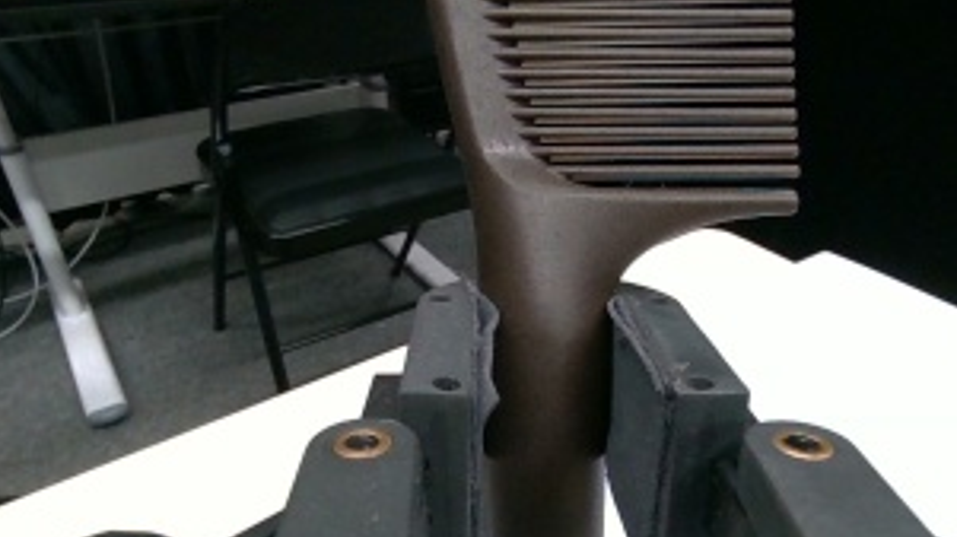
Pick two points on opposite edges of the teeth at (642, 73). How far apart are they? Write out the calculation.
Physical span ~ 4.3 cm
Endpoints: (503, 73), (793, 73)
Span in the image = 793 - 503 = 290 px
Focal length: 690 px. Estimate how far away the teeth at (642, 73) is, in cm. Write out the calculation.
Distance = focal length * physical span / span in the image = 690 * 4.3 / 290 = 10.2 cm
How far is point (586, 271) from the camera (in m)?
0.099
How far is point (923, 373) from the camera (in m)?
0.397
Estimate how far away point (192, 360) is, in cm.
141.5
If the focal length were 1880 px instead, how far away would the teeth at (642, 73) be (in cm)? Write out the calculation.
Distance = focal length * physical span / span in the image = 1880 * 4.3 / 290 = 27.9 cm
